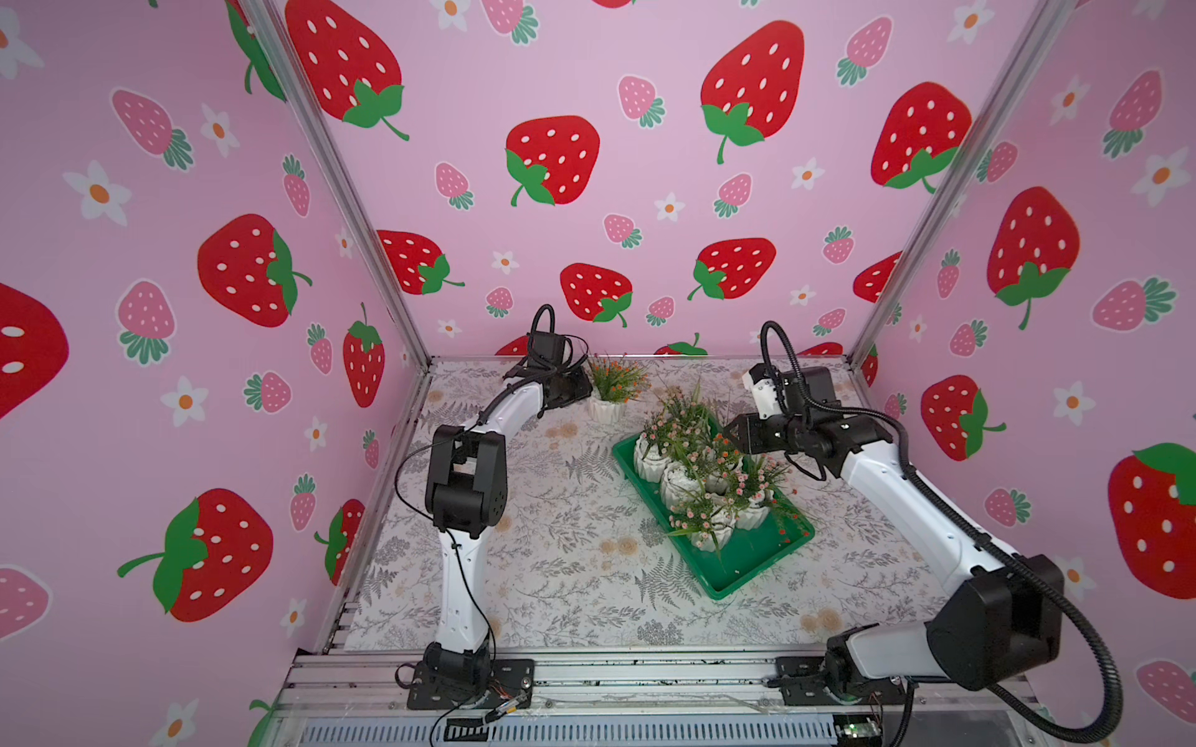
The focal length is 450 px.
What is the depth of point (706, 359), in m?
1.246
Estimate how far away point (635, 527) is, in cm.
93.5
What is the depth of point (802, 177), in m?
0.906
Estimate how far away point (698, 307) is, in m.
1.149
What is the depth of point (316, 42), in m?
0.730
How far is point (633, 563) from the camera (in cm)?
88.7
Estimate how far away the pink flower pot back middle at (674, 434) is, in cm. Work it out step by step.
Endpoints: (646, 478), (701, 390)
True span: about 22.3 cm
Span in the image = sqrt((701 - 646)^2 + (478 - 390)^2) = 104 px
Distance = focal length * true span / span in the image = 450 * 22.3 / 104 = 96.5 cm
